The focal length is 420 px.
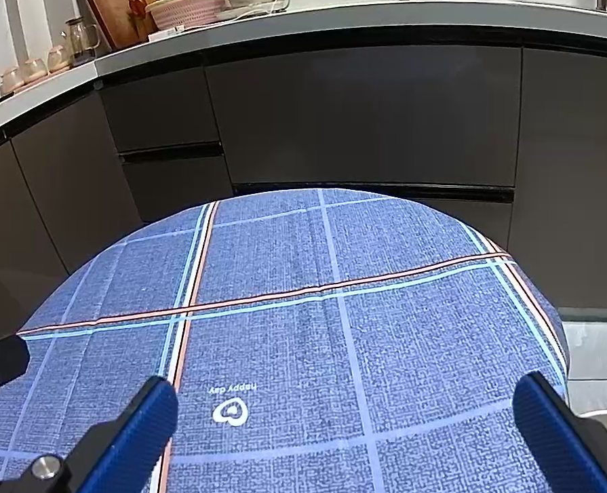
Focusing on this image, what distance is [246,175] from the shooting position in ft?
3.34

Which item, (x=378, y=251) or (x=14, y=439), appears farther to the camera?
(x=378, y=251)

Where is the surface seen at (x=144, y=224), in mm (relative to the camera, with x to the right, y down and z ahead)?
(-494, -71, 1226)

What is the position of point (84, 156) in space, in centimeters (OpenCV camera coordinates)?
(-58.7, -24.0, 98.5)

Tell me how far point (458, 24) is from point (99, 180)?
0.96 meters

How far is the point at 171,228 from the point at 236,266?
15.2 cm

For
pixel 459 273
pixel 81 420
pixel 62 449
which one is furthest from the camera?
pixel 459 273

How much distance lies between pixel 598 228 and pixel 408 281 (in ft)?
2.34

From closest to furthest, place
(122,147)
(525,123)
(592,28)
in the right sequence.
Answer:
(592,28)
(525,123)
(122,147)

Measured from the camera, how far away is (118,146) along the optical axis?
1093 millimetres

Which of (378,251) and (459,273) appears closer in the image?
(459,273)

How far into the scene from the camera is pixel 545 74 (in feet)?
2.16

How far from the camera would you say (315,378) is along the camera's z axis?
30.8 centimetres

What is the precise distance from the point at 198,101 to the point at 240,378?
2.606ft

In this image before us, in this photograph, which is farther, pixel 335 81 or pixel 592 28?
pixel 335 81

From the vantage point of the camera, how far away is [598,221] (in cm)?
78.3

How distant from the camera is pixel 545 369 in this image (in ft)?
0.87

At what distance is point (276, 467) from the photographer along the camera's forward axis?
249mm

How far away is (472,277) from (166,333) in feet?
0.97

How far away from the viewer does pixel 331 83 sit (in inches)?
32.29

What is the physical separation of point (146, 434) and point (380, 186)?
87.7cm

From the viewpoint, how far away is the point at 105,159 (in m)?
1.06

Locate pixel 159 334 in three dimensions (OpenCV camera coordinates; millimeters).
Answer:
(-140, 83, 380)
